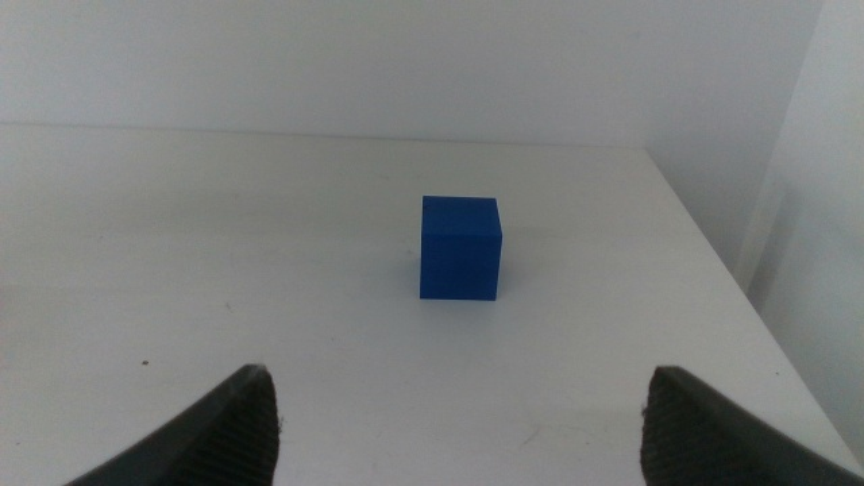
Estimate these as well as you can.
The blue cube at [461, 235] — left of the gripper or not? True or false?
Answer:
false
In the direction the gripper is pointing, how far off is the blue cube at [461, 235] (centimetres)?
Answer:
25.4
